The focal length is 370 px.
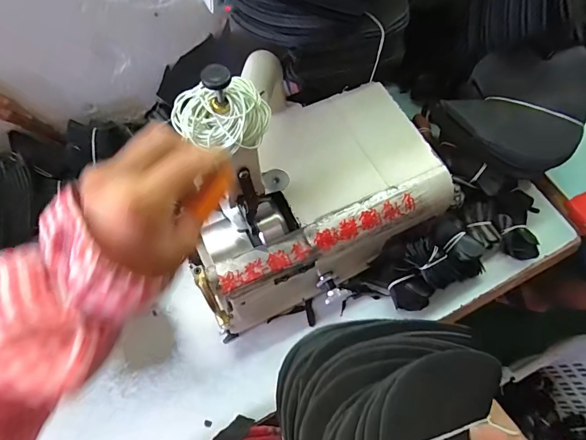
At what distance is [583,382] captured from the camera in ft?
3.394

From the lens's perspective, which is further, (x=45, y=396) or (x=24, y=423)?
(x=24, y=423)

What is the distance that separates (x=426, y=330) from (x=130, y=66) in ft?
1.853

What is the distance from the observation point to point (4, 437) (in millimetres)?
236

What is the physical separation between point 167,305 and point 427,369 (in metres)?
0.412

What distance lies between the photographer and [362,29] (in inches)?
19.40

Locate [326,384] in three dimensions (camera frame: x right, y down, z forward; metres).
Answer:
(0.025, 0.124, 0.281)

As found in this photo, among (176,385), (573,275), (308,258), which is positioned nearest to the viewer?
(308,258)

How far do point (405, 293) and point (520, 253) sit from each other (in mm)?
209

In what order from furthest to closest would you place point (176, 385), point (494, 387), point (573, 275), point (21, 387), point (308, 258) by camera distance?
point (573, 275) → point (176, 385) → point (308, 258) → point (494, 387) → point (21, 387)

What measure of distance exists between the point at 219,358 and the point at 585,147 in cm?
85.3

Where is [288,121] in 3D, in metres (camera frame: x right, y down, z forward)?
(-0.006, -0.145, 0.547)

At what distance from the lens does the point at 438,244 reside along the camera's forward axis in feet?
1.815

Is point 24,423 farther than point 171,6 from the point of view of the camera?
No

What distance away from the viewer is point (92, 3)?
493 millimetres

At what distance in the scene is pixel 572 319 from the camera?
114.0 centimetres

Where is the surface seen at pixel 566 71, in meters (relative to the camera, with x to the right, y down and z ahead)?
(0.400, -0.217, 0.542)

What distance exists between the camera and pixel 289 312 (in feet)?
1.870

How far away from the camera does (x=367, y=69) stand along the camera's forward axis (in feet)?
1.820

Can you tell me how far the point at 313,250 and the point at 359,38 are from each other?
0.969 feet

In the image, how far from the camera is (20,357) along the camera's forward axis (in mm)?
199

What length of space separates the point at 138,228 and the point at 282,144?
35.8cm

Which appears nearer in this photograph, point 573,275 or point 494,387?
point 494,387
